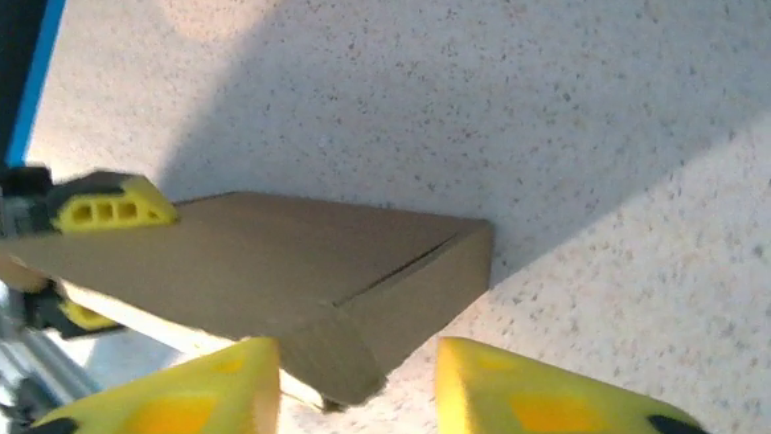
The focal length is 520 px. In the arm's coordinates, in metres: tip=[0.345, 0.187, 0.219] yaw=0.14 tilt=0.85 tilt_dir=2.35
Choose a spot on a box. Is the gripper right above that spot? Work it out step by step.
Box: at (270, 266)
Spot straight below the gripper: (585, 302)
Offset right in the image ≈ -0.103 m
Offset up in the image ≈ 0.020 m
Image right, in the arm's axes = (cos(yaw), sin(yaw)) = (cos(0.14), sin(0.14)) = (0.990, 0.140)
Image up, in the arm's axes = (-sin(yaw), cos(yaw)) = (-0.140, 0.990)
Move = offset right × image right + offset up × image up = -0.103 × (0.990, 0.140) + 0.020 × (-0.140, 0.990) = (-0.105, 0.005) m
Target = tip + move = (0.345, 0.187) + (-0.105, 0.005) = (0.240, 0.192) m
Length of the move = √((-0.105)² + 0.005²) = 0.105 m
Lined up (within 0.02 m)? 0.105 ≥ 0.02, so no
